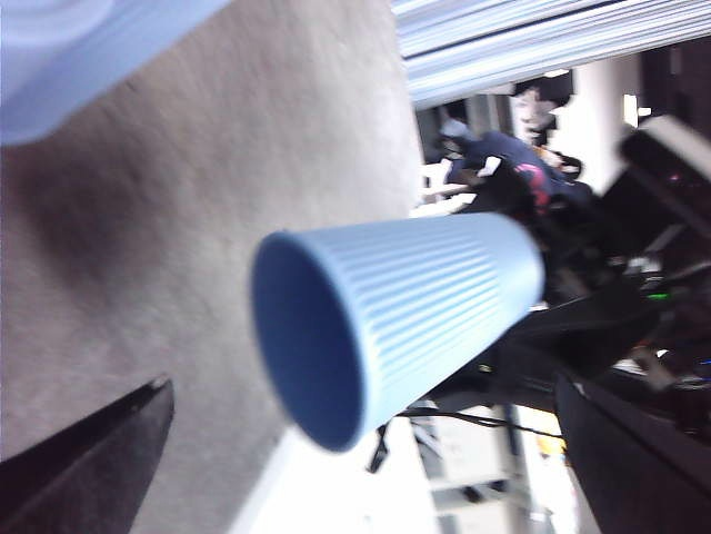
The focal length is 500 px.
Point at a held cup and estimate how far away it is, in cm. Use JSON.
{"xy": [389, 323], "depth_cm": 14.1}
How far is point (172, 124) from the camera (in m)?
0.299
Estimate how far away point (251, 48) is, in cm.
39.5
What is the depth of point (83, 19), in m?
0.120
